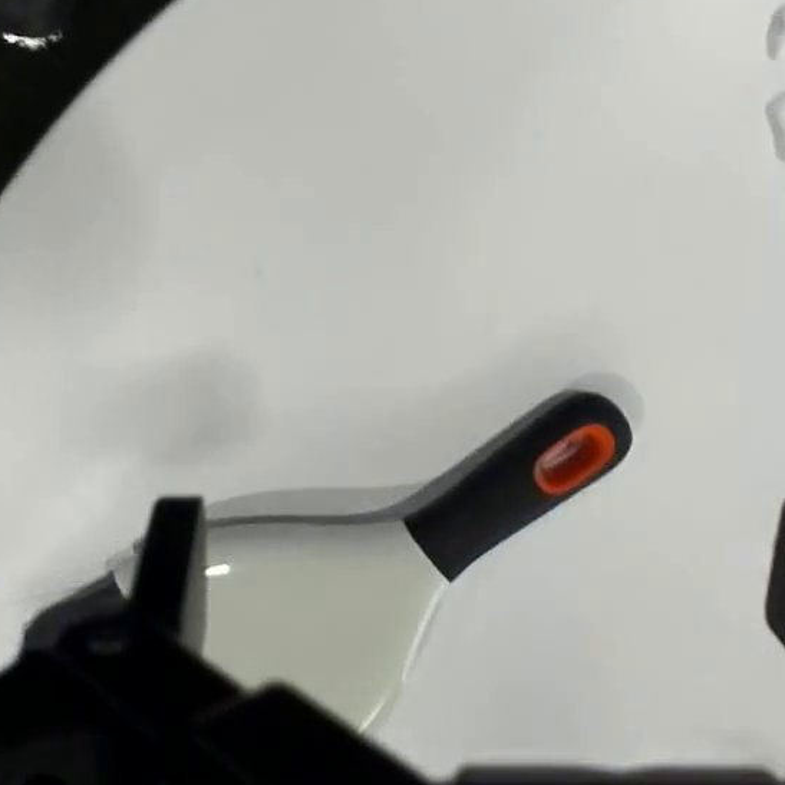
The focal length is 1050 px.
breadth of the dark handle (centimeters) = 4
object length the dark handle (centimeters) = 10
